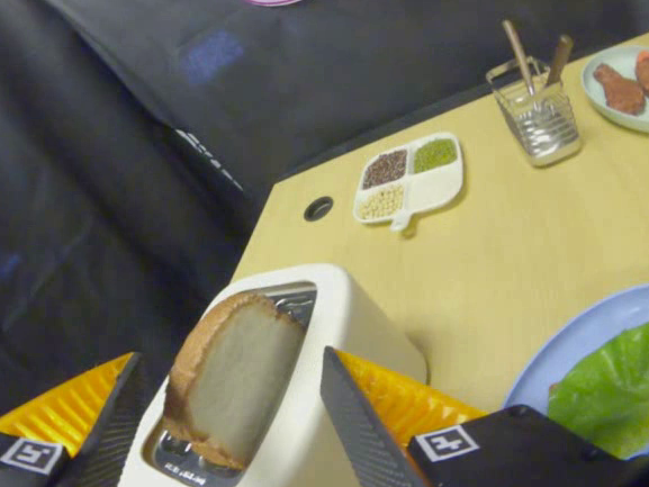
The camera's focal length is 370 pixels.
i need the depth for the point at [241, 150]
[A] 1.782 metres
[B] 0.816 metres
[B]
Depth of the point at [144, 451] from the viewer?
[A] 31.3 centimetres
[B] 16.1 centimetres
[B]
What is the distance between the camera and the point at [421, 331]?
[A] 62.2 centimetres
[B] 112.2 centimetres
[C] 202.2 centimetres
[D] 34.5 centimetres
[D]
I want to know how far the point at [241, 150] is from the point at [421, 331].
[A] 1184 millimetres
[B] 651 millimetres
[B]
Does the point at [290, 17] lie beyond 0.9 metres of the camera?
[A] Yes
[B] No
[B]
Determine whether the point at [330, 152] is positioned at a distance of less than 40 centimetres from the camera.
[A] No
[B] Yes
[A]
